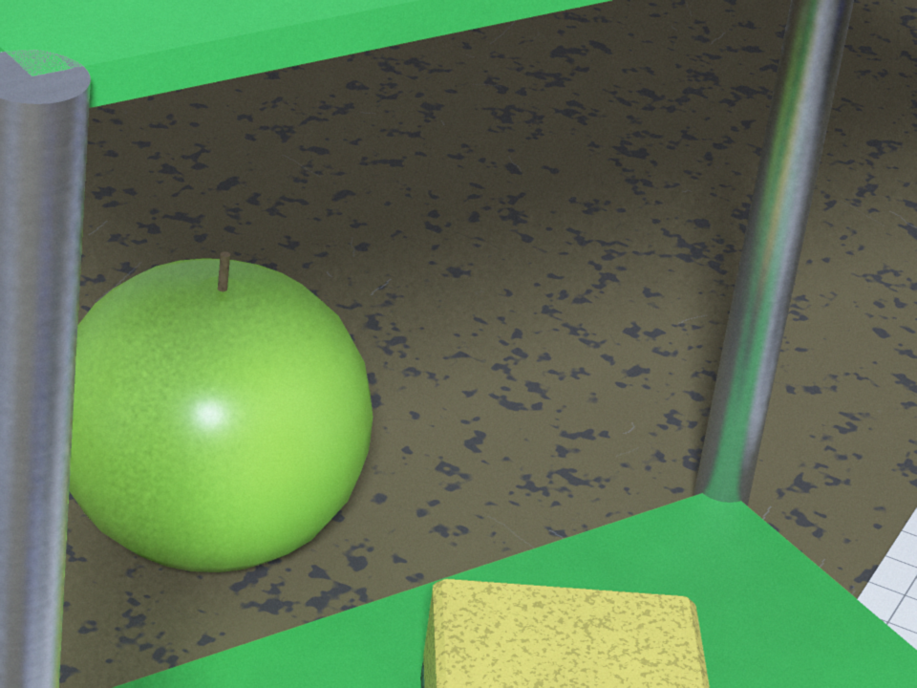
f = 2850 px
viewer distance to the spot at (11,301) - 384 millimeters
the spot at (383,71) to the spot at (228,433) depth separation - 297 millimeters
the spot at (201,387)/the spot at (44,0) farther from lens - the spot at (201,387)
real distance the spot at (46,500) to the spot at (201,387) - 290 millimeters
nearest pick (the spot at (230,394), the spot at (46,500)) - the spot at (46,500)
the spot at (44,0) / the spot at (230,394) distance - 307 millimeters
